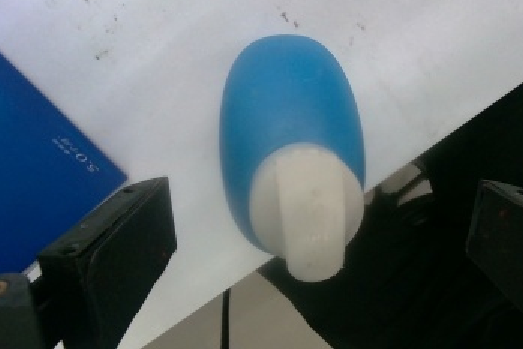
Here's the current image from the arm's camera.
the white cap width across:
3 cm
the white cap observed depth:
9 cm
